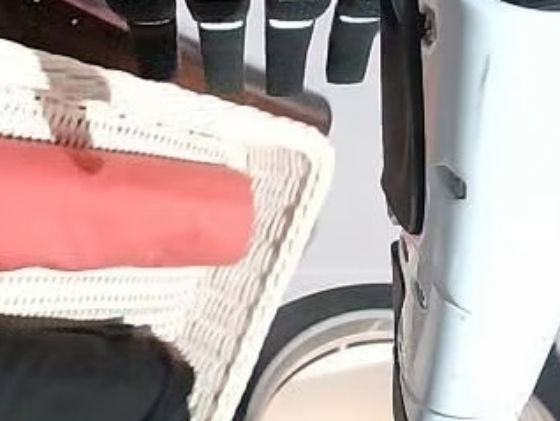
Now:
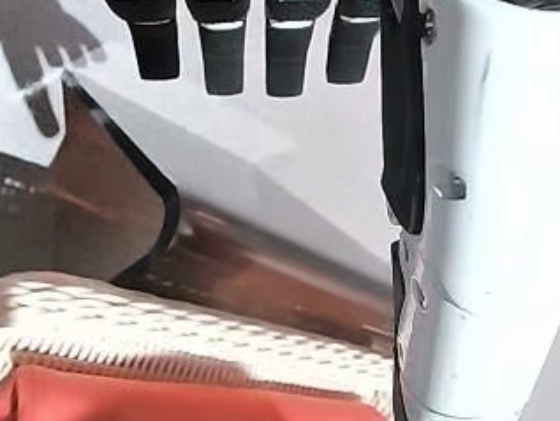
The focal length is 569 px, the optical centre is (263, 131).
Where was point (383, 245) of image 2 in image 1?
hidden
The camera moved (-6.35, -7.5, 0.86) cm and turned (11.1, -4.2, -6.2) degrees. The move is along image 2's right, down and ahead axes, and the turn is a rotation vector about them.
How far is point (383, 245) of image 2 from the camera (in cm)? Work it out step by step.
Same point in image 1: hidden, so can't triangulate
Depth ≈ 86.9 cm
